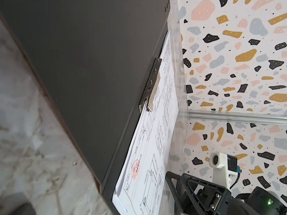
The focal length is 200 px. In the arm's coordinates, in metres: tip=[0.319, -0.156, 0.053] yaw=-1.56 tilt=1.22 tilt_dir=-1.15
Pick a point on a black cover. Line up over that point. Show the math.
Black cover: pixel (81, 40)
Where the gripper would land: (59, 197)
Error right in the picture ≈ 0.014 m
Error up in the picture ≈ 0.082 m
Picture right, in the arm's axes = (cos(yaw), sin(yaw)) = (cos(-1.56), sin(-1.56)) = (0.011, -1.000)
Picture up, in the arm's axes = (-sin(yaw), cos(yaw)) = (1.000, 0.011)
Move = error right · picture right + error up · picture up = 0.014 · (0.011, -1.000) + 0.082 · (1.000, 0.011) = (0.082, -0.013) m
Target = tip + move = (0.319, -0.156) + (0.082, -0.013) = (0.401, -0.169) m
Distance to move = √(0.082² + (-0.013)²) = 0.083 m
Lined up before moving (within 0.02 m)? 0.083 ≥ 0.02, so no
